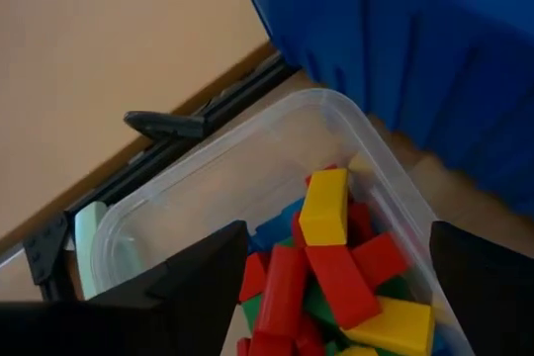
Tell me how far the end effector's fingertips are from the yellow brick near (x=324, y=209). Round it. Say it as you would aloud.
eleven centimetres
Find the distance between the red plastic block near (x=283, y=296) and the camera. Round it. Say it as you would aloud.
twenty-two centimetres
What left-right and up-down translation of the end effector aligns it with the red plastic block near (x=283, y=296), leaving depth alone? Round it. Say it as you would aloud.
left three centimetres, down ten centimetres
